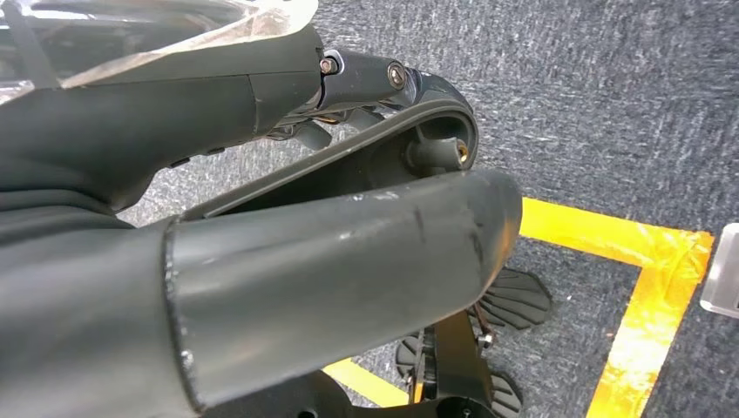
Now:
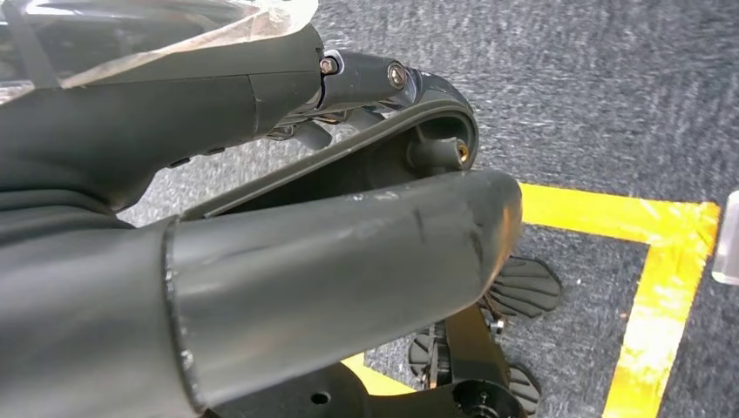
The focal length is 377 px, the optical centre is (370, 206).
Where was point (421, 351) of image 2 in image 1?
[408, 352]
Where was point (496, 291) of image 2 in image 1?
[487, 301]
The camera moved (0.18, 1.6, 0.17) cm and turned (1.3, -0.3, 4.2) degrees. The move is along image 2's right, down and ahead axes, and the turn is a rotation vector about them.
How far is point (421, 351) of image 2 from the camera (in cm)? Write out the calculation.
Match in image 1: (408, 352)
Lens distortion: small
Corrected for the turn = (408, 352) rotated by (-1.3, 0.3, -4.2) degrees = (421, 359)
Disparity in y = 359 - 351 = 8 px, too small to triangulate
Depth by eye ≈ 70.1 cm
